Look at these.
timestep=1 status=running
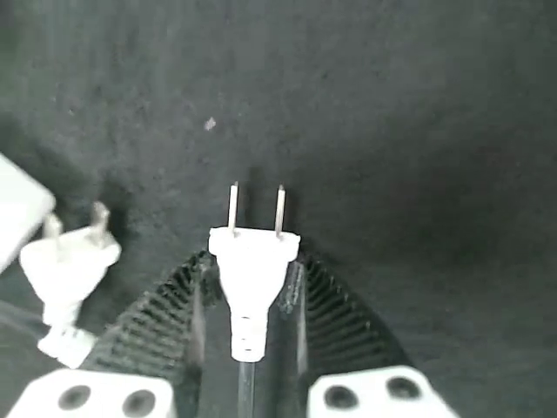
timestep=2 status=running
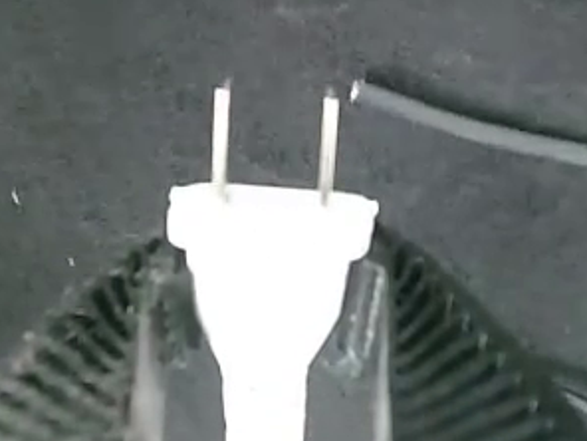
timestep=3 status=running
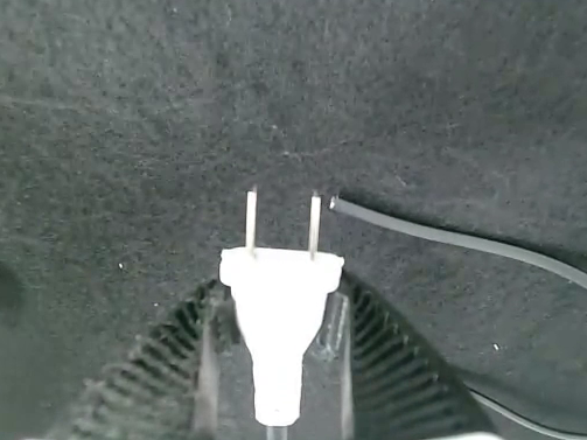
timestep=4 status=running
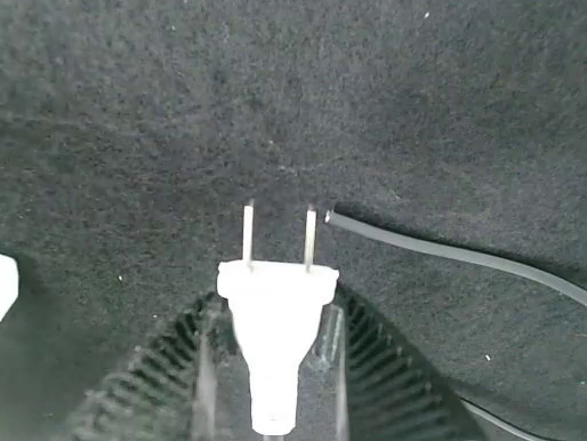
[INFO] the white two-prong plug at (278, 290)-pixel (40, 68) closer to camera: white two-prong plug at (278, 290)
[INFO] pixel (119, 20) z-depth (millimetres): 141
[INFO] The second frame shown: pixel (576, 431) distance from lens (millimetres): 93
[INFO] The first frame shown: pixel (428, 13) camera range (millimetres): 95
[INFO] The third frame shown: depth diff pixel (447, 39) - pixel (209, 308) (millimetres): 24
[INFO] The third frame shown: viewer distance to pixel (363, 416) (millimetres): 87
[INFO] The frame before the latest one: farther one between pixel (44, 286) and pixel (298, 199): pixel (44, 286)
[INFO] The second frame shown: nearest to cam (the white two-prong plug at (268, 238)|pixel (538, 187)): white two-prong plug at (268, 238)
